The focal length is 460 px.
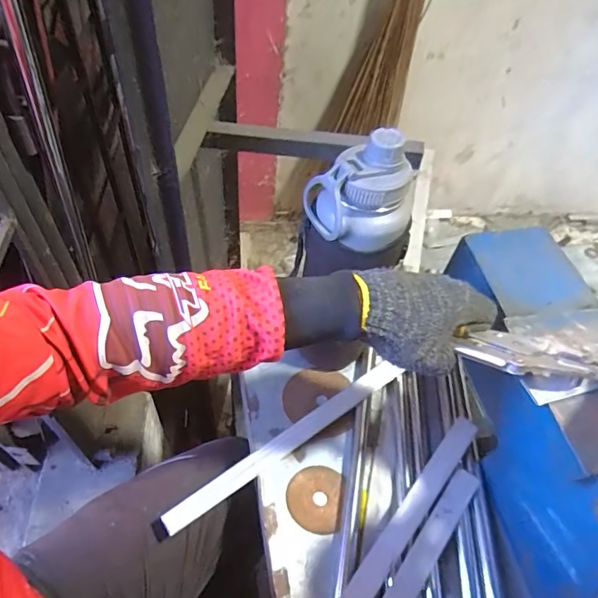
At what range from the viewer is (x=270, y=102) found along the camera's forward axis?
1241mm

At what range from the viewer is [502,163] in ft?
4.899

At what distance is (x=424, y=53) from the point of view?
1218 millimetres

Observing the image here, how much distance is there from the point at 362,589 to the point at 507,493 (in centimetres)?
18.2

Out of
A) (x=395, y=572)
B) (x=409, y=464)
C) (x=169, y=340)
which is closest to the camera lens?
(x=169, y=340)

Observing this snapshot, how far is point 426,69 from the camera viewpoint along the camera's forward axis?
125.2cm

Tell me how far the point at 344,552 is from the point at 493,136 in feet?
4.206

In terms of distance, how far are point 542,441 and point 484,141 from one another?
115.0cm

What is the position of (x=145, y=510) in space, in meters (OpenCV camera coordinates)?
(-0.184, 0.255, 0.512)

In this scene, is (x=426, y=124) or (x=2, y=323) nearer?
(x=2, y=323)

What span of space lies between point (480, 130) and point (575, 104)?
0.754 ft

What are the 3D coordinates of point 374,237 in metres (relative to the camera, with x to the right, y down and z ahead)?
(0.066, -0.053, 0.445)

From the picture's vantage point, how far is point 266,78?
118.3 cm

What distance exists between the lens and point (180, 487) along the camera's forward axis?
1.793ft

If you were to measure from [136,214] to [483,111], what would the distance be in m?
1.000

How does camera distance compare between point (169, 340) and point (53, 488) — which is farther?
point (53, 488)

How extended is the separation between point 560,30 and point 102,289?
4.277 ft

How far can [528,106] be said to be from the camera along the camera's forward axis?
4.483 ft

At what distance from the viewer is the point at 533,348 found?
1.350 ft

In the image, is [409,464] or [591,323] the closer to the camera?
[591,323]

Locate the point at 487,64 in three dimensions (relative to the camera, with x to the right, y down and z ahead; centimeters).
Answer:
(44.9, -56.3, 126.7)

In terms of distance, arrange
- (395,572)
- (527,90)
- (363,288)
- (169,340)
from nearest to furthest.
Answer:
(169,340) → (363,288) → (395,572) → (527,90)

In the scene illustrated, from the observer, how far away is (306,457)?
0.534m
